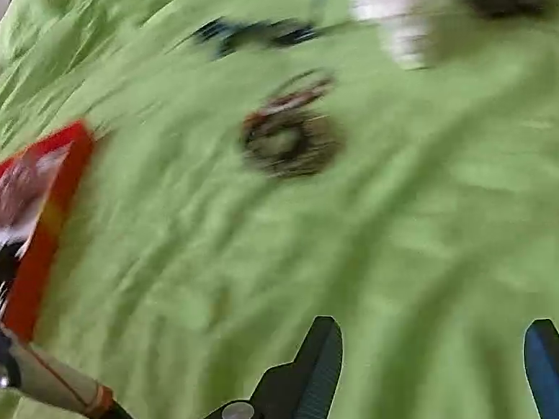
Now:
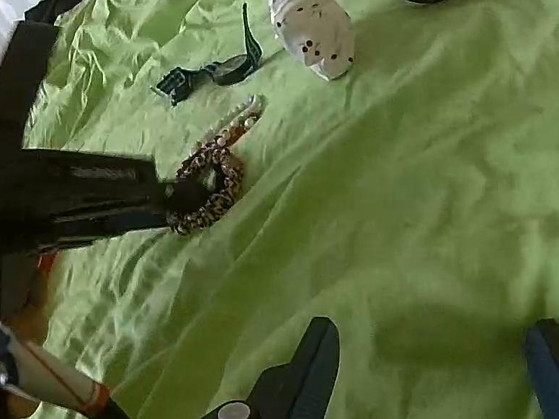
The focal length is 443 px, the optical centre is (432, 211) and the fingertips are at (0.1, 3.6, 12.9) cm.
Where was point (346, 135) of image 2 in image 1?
[447, 125]
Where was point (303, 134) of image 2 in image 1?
[392, 114]
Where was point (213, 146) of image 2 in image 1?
[285, 107]
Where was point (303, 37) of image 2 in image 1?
[412, 33]
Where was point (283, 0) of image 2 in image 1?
out of view
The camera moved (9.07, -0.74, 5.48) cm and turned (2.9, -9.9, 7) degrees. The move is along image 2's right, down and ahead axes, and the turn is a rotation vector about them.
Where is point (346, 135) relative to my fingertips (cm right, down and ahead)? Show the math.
Match in image 1: (447, 125)
Lens distortion: small
Corrected for the turn = (447, 125) rotated by (-2.9, 9.9, -7) degrees = (515, 141)
Shift in x = 515 - 346 = 169 px
Pixels from centre = 515 - 432 = 83 px
Depth = (focal length * move right - pixels from centre * move ahead) / shift = (443 * 9.07 - 83 * 5.48) / 169 = (4018.01 - 454.84) / 169 = 3563.17 / 169 = 21.1 cm
Right of the camera = (x - centre x) * depth / focal length = (346 - 432) * 21.1 / 443 = -4.1 cm
Down from the camera = (y - centre y) * depth / focal length = (135 - 211) * 21.1 / 443 = -3.6 cm
From the fingertips = (right, down, depth) - fingertips = (-4.1, -3.6, 21.1) - (0.1, 3.6, 12.9) = (-4.2, -7.2, 8.2) cm
Between the fingers? no
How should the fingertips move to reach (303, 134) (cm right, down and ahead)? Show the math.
Match in image 1: (392, 114)
Lens distortion: small
Corrected for the turn = (392, 114) rotated by (-2.9, 9.9, -7) degrees = (459, 138)
Shift in x = 459 - 303 = 156 px
Pixels from centre = 459 - 432 = 27 px
Depth = (focal length * move right - pixels from centre * move ahead) / shift = (443 * 9.07 - 27 * 5.48) / 156 = (4018.01 - 147.96) / 156 = 3870.05 / 156 = 24.8 cm
Right of the camera ≈ -7.5 cm
Down from the camera ≈ -4.5 cm
From the fingertips = (right, down, depth) - fingertips = (-7.5, -4.5, 24.8) - (0.1, 3.6, 12.9) = (-7.6, -8.1, 11.9) cm
Between the fingers? no
